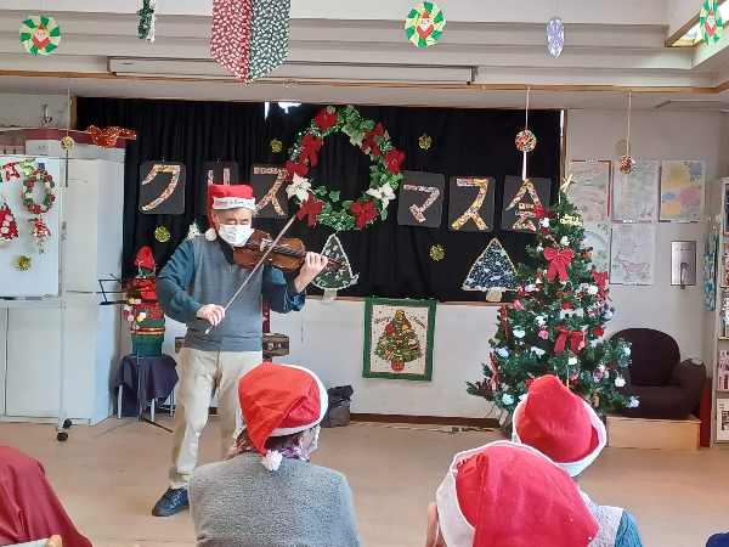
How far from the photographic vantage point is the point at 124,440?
6312mm

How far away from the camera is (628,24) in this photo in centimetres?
519

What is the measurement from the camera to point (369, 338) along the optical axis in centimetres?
718

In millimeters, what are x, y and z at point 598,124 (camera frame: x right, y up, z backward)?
(1754, 1116, -7047)

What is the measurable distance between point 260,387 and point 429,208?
15.9ft

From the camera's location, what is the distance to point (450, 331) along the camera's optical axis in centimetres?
715

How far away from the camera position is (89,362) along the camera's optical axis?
6703 mm

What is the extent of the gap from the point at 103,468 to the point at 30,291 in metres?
1.36

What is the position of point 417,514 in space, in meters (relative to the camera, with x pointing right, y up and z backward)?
(0.28, -1.26, -4.90)

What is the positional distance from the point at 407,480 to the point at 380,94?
268 centimetres

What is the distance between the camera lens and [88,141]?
6848 mm

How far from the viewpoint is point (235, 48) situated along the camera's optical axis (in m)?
4.42

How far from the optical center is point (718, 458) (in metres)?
6.40

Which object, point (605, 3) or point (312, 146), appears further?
point (312, 146)

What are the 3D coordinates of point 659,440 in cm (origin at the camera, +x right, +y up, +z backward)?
(207, -117, -661)

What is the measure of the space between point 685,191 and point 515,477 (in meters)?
5.84

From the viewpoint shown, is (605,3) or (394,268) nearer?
(605,3)

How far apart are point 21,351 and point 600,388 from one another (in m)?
4.03

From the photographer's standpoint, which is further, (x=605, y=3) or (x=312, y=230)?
(x=312, y=230)

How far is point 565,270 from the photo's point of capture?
5.96 m

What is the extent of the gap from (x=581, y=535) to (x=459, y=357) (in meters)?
5.51
